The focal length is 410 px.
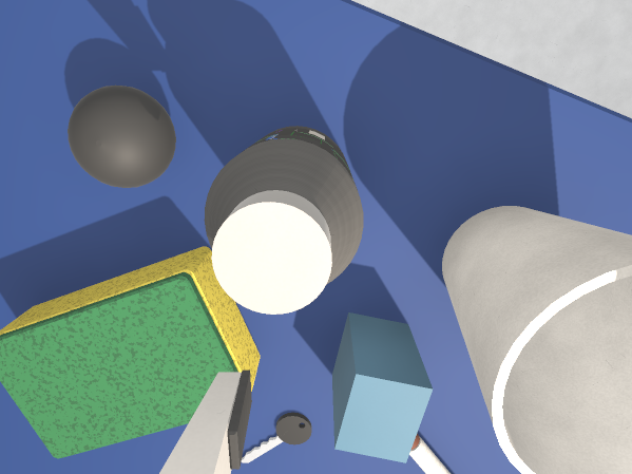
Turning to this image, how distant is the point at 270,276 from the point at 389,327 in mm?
130

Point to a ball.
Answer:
(121,136)

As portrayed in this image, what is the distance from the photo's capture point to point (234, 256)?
0.101m

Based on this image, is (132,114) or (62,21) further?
(62,21)

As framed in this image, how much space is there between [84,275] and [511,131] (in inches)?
8.94

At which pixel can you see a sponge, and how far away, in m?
[122, 354], 0.187 m

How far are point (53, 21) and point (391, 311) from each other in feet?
0.701

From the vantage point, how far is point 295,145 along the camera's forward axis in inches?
4.84

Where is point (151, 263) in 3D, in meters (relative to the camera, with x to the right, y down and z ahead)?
(-0.088, 0.014, 0.215)

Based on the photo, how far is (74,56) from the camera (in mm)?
183

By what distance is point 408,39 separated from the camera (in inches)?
7.08

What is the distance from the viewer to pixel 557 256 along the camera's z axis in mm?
128

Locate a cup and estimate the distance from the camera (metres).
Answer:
(581, 360), 0.178 metres

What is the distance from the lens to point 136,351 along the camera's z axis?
186 mm

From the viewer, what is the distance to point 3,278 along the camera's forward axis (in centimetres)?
22.0

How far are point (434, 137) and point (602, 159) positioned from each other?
0.078m

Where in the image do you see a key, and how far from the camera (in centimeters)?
(285, 433), 24.6 centimeters

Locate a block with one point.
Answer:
(378, 389)

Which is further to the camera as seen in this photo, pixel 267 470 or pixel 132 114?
pixel 267 470

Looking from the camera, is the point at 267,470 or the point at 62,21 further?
the point at 267,470

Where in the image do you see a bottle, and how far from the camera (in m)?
(283, 220), 0.098 m

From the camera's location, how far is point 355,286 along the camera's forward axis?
0.218m

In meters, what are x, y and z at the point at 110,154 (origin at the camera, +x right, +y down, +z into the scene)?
(-0.080, -0.032, 0.155)
